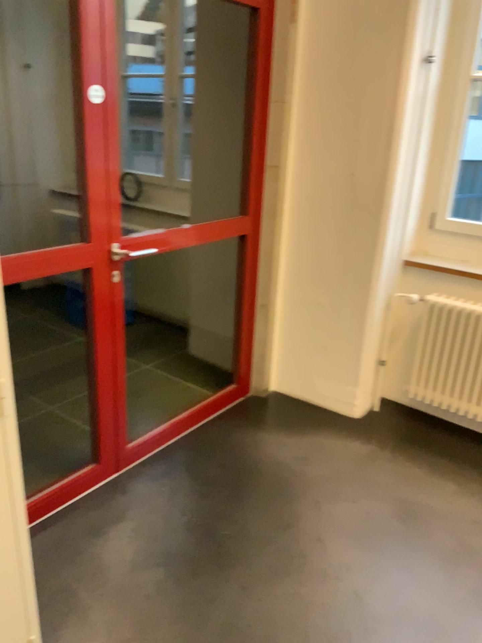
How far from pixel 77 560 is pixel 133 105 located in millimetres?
3108

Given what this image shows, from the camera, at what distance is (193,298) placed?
3.68 meters

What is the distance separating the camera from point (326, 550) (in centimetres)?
211

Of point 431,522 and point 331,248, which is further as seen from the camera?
point 331,248

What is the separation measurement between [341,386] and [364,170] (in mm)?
1190

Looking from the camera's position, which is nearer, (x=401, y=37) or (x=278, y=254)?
(x=401, y=37)

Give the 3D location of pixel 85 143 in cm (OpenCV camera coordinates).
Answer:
(-56, -62, 195)

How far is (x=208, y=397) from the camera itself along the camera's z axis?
3.14 meters

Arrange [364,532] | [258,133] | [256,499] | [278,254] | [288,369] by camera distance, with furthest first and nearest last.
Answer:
[288,369], [278,254], [258,133], [256,499], [364,532]

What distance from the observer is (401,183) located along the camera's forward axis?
2805 millimetres

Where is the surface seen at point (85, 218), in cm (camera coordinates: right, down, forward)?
(-60, -37, 209)

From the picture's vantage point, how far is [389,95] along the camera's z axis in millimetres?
2484

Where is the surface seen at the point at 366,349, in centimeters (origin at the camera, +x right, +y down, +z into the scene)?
(70, 19, 296)

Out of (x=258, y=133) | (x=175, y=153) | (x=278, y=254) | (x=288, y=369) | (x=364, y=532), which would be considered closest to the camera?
(x=364, y=532)

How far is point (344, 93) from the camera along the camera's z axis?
2.61 meters

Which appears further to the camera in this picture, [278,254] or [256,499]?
[278,254]

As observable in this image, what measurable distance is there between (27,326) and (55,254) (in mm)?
2381

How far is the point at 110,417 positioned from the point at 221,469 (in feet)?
1.94

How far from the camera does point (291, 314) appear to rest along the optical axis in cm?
311

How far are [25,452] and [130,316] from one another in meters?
1.76

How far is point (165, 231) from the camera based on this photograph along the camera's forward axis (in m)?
2.46

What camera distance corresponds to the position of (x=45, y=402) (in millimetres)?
3059

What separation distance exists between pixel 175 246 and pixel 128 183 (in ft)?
6.25
